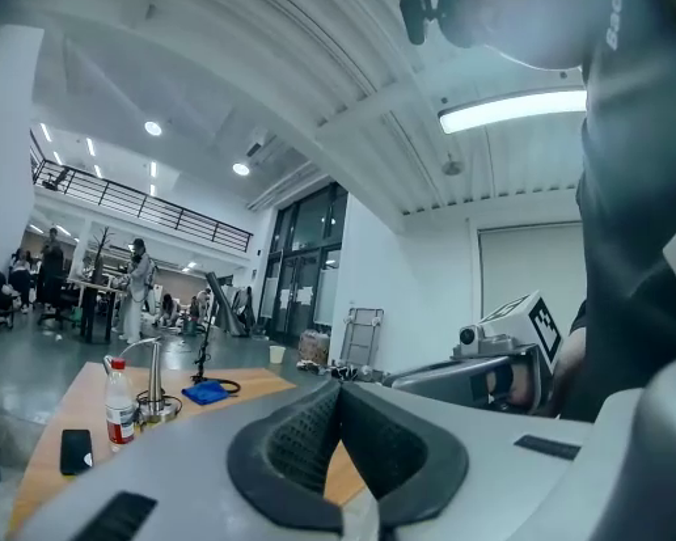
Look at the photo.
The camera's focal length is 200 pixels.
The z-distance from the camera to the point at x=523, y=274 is 2.05m.
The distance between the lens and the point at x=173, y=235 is 4.44m.
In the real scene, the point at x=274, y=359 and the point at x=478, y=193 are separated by 4.01m, point to point.
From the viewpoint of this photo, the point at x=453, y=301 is 2.41m away.
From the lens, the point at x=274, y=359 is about 3.07m away.
